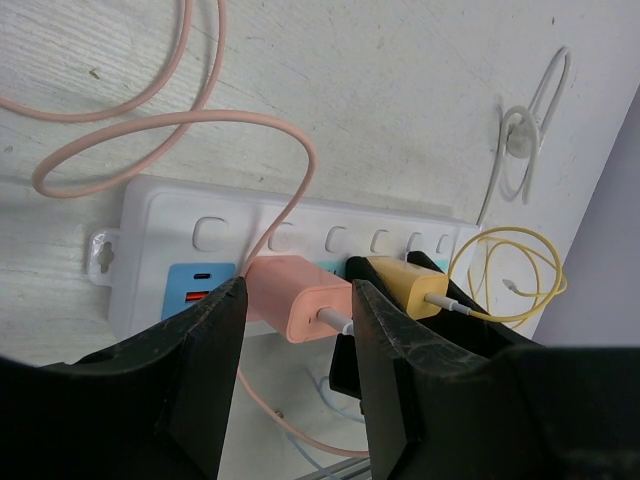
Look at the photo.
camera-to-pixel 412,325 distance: 4 inches
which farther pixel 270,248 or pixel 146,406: pixel 270,248
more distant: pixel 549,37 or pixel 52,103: pixel 549,37
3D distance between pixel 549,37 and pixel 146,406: 19 inches
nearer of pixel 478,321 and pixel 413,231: pixel 478,321
